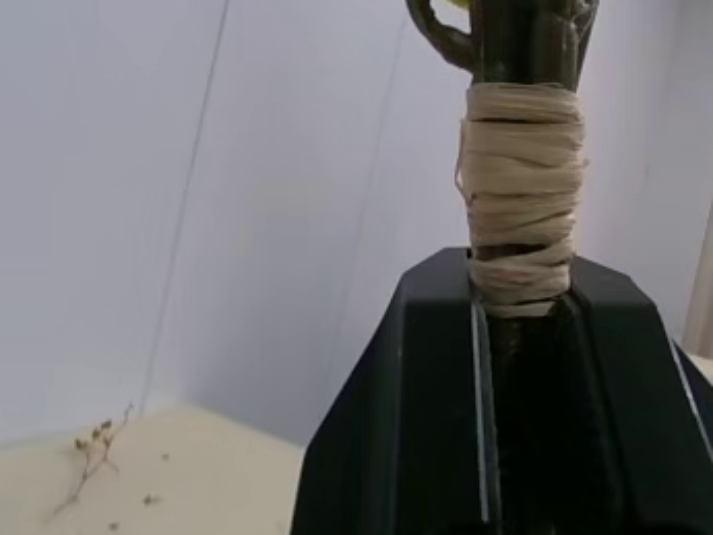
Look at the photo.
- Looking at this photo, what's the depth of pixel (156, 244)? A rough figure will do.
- 0.80 m.
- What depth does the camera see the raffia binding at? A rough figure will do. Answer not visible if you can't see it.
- 0.08 m.
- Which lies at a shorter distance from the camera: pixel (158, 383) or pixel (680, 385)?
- Pixel (680, 385).
